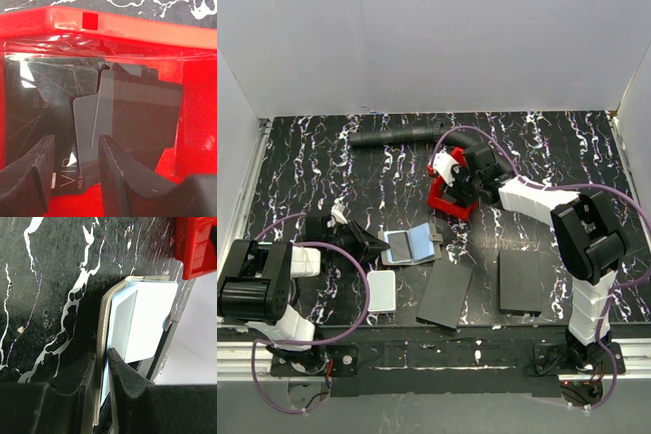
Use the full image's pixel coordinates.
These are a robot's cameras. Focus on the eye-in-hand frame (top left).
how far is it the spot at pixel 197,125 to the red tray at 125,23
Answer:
12.9 cm
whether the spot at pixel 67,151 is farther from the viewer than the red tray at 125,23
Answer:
yes
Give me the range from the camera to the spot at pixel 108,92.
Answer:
17.8 cm
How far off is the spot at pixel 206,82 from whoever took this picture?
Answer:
20.4 cm
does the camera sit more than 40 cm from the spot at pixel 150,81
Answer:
no
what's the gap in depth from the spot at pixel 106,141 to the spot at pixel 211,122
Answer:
6.0 cm
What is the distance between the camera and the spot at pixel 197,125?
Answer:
21.2 cm
